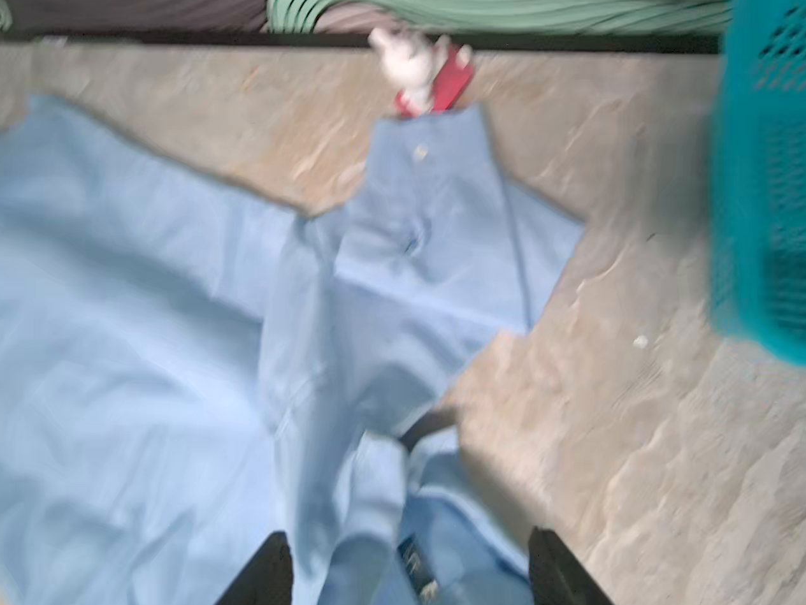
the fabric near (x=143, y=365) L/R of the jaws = left
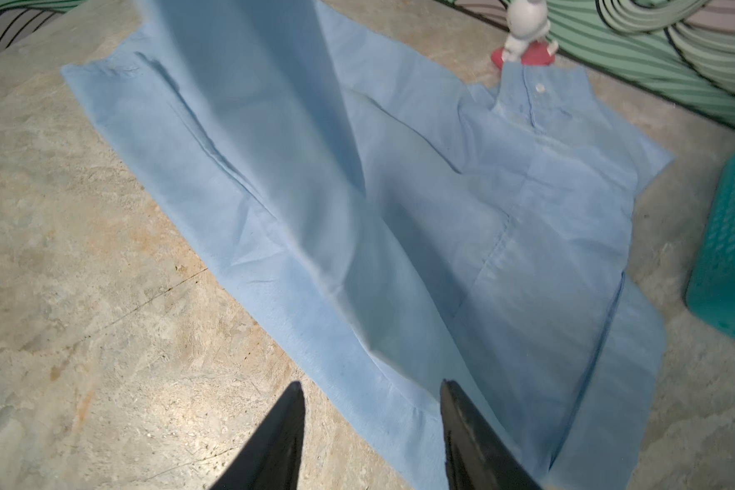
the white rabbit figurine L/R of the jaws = right
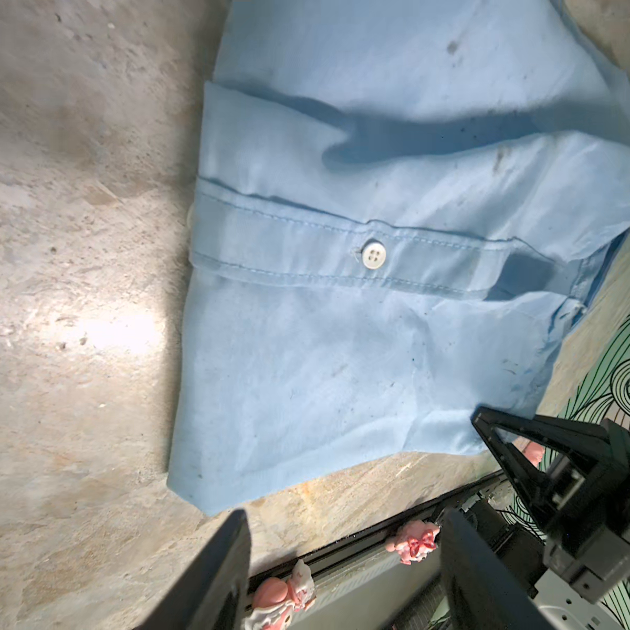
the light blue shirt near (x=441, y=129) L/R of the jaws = right
